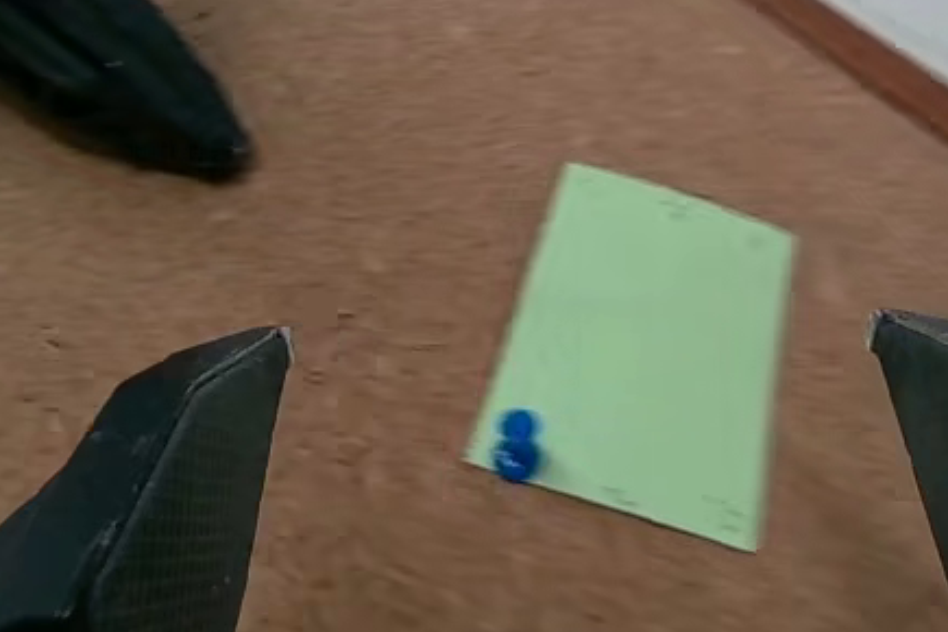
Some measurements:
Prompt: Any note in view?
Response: Yes

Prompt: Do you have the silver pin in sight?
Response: No

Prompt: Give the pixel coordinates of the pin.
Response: column 515, row 447

